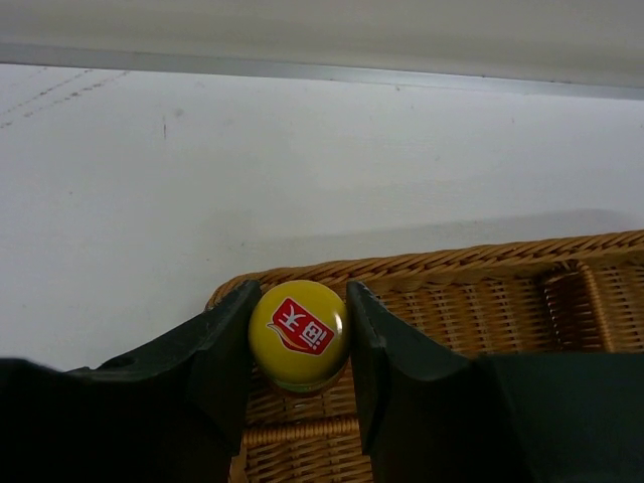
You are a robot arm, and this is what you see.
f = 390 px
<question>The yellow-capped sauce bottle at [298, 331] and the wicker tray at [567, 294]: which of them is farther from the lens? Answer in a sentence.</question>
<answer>Depth comparison of the yellow-capped sauce bottle at [298, 331] and the wicker tray at [567, 294]: the farther is the wicker tray.</answer>
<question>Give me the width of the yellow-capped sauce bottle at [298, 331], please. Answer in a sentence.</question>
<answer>For the yellow-capped sauce bottle at [298, 331], the width is 1.2 inches.</answer>
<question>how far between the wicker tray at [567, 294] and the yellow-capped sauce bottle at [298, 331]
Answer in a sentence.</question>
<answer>The real-world distance between the wicker tray at [567, 294] and the yellow-capped sauce bottle at [298, 331] is approximately 10.5 inches.</answer>
